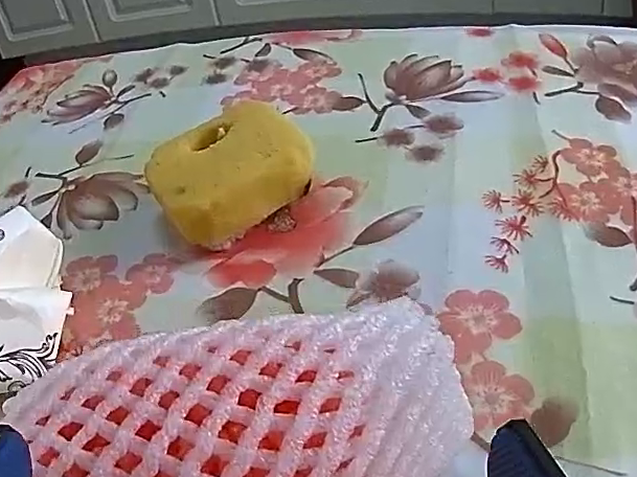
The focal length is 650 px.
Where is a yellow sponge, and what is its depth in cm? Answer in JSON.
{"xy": [231, 185], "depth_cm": 26.2}
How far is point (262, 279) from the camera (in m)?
0.261
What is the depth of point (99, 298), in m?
0.273
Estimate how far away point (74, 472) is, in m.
0.137
